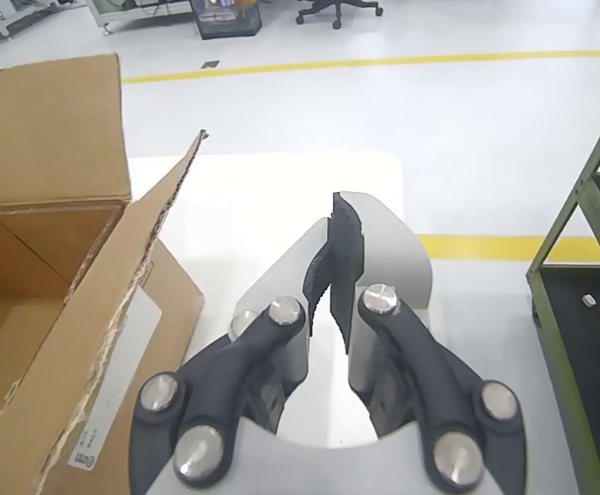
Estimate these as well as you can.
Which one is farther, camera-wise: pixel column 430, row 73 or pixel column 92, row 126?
pixel column 430, row 73
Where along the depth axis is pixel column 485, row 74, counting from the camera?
around 1.76m
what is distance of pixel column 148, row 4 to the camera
around 2.94m
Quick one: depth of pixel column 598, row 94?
around 1.48m
